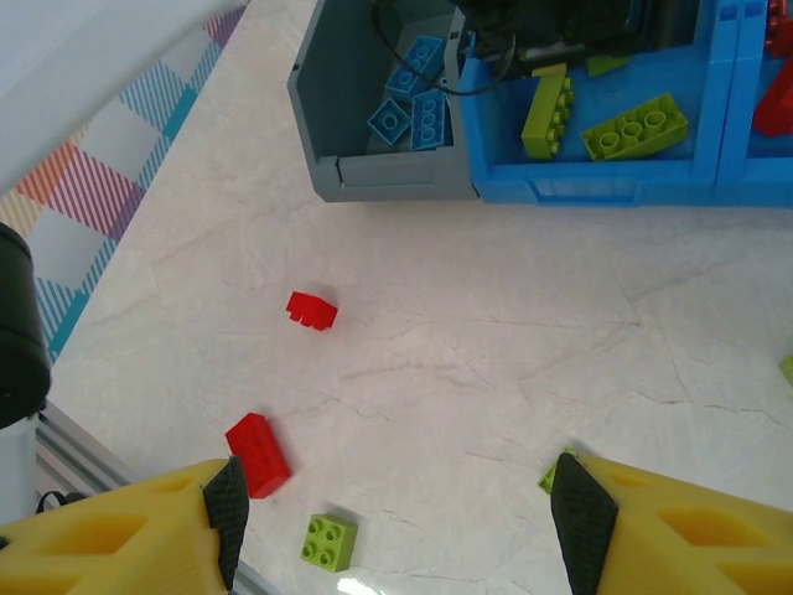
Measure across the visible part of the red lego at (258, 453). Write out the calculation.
Real size ≈ 6.7 cm
Opposite edges: (243, 416), (274, 491)
Size in the image = √((274 - 243)² + (491 - 416)²) = 81 px
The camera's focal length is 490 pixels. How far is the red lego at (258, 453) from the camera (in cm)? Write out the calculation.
Depth = focal length × real size / size in the image = 490 × 6.7 / 81 = 40.5 cm
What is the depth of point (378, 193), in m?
0.413
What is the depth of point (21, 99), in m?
0.157
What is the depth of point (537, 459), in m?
0.325
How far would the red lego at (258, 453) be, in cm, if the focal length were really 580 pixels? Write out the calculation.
Depth = focal length × real size / size in the image = 580 × 6.7 / 81 = 48.0 cm
